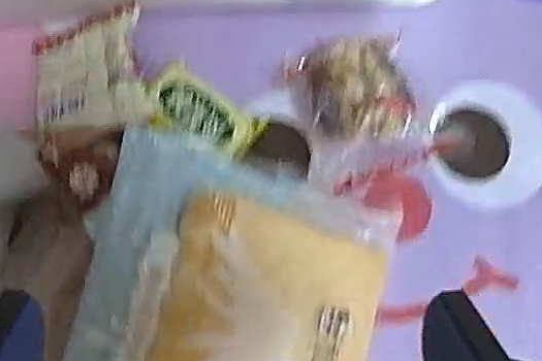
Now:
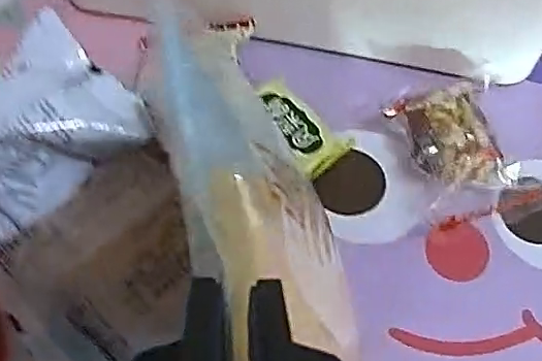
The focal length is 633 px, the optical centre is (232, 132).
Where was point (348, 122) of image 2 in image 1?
[257, 85]
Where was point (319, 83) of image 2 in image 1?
[219, 50]
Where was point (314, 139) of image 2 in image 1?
[225, 126]
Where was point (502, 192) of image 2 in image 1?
[435, 129]
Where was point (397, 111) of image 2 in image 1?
[303, 67]
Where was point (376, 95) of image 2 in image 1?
[279, 48]
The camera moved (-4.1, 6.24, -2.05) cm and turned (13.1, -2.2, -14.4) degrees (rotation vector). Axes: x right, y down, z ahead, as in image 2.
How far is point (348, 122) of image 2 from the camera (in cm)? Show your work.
Same point in image 1: (257, 85)
Lens distortion: small
With the camera's turn undone = (257, 85) rotated by (-13.1, 2.2, 14.4) degrees = (274, 240)
Shift in y = 240 - 122 = 118 px
Pixels from centre = 240 - 132 = 108 px
Depth = (focal length * move down - pixels from centre * move ahead) / shift = (633 * 6.24 - 108 * (-2.05)) / 118 = (3949.92 - (-221.4)) / 118 = 4171.32 / 118 = 35.4 cm
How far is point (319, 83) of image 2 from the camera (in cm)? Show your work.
Same point in image 1: (219, 50)
Lens distortion: small
With the camera's turn undone = (219, 50) rotated by (-13.1, 2.2, 14.4) degrees = (246, 196)
Shift in y = 196 - 83 = 113 px
Pixels from centre = 196 - 132 = 64 px
Depth = (focal length * move down - pixels from centre * move ahead) / shift = (633 * 6.24 - 64 * (-2.05)) / 113 = (3949.92 - (-131.2)) / 113 = 4081.12 / 113 = 36.1 cm
